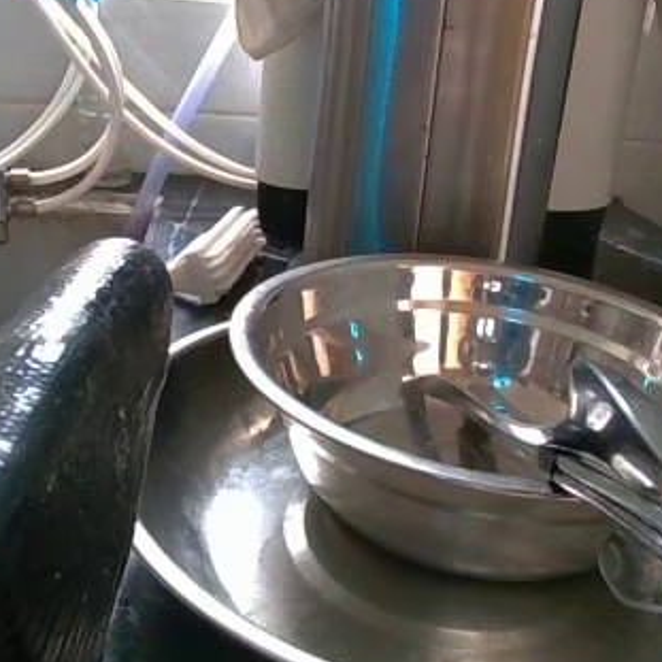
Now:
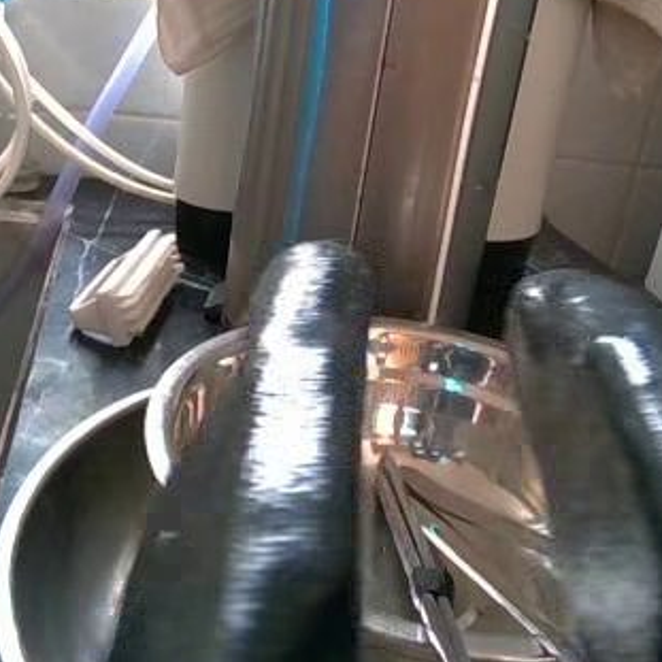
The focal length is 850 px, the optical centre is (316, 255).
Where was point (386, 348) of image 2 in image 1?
[451, 283]
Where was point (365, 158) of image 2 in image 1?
[429, 118]
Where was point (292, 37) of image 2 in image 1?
[358, 10]
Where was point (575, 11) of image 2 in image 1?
out of view
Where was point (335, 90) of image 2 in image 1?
[399, 56]
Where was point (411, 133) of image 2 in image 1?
[472, 92]
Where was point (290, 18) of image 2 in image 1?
out of view
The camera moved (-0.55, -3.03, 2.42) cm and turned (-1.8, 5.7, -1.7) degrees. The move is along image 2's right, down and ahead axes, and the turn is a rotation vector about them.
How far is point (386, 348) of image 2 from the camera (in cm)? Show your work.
Match in image 1: (451, 283)
Lens distortion: small
With the camera's turn undone = (451, 283) rotated by (1.8, -5.7, 1.7) degrees = (365, 259)
Disparity in y = 259 - 348 = -89 px
Pixels from centre = 259 - 255 = 4 px
Depth = (focal length * move down - pixels from centre * move ahead) / disparity = (850 * (-3.03) - 4 * 2.42) / (-89) = (-2575.5 - 9.68) / (-89) = -2585.18 / (-89) = 29.0 cm
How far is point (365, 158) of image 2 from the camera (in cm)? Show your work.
Match in image 1: (429, 118)
Lens distortion: small
With the camera's turn undone = (429, 118) rotated by (1.8, -5.7, 1.7) degrees = (349, 94)
Disparity in y = 94 - 158 = -64 px
Pixels from centre = 94 - 255 = -161 px
Depth = (focal length * move down - pixels from centre * move ahead) / disparity = (850 * (-3.03) - (-161) * 2.42) / (-64) = (-2575.5 - (-389.62)) / (-64) = -2185.88 / (-64) = 34.2 cm
